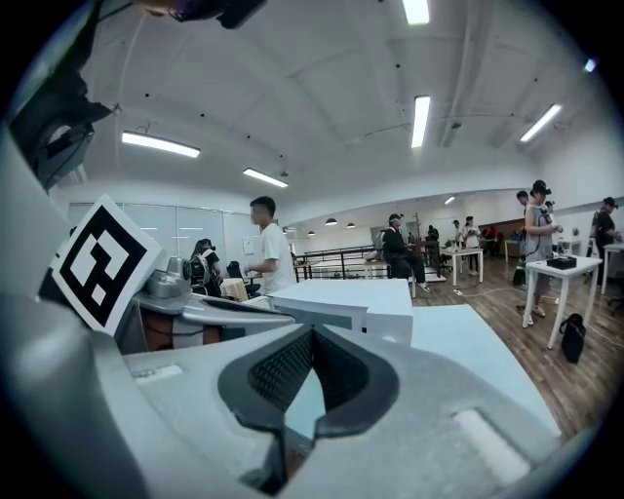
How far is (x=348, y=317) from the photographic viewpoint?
33.8cm

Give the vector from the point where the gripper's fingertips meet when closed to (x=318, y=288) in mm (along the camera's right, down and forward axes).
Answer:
(23, 84, 412)

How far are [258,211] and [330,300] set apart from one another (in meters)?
1.225

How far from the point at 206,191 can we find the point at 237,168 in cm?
102.9

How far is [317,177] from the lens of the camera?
4275 mm

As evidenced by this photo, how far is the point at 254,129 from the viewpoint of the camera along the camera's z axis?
90.50 inches

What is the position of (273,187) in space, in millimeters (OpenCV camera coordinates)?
(-1361, -2143, 4633)

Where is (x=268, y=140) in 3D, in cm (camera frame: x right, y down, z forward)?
(-98.9, -241.5, 269.7)

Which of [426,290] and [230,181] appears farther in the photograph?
[230,181]

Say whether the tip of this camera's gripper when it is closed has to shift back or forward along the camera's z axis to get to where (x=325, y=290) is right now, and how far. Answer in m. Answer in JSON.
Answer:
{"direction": "forward", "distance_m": 0.379}

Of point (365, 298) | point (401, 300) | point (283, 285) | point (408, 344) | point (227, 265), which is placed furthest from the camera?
point (227, 265)

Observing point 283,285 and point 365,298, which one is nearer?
point 365,298

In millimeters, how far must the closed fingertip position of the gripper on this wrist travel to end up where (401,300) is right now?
303

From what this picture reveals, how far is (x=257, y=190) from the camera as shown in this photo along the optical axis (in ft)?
13.689

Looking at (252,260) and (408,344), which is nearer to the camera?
(408,344)

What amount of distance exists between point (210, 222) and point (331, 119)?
3393 mm

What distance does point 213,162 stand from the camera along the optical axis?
2789 mm

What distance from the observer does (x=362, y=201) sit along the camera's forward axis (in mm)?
3730

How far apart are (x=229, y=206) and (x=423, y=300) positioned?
476.7 cm

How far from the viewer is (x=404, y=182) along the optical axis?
317.8 centimetres

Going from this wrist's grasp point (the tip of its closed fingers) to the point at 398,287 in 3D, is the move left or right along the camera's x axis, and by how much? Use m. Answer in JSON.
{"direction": "right", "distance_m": 0.265}

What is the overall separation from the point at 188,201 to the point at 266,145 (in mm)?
2115

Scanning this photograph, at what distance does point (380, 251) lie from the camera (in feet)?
9.217

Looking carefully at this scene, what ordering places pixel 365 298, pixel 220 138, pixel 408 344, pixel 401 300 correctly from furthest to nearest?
pixel 220 138 → pixel 365 298 → pixel 401 300 → pixel 408 344

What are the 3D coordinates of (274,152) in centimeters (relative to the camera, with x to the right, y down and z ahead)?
(-95.3, -238.9, 310.3)

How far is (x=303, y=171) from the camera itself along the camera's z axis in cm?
407.5

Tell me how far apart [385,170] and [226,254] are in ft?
14.940
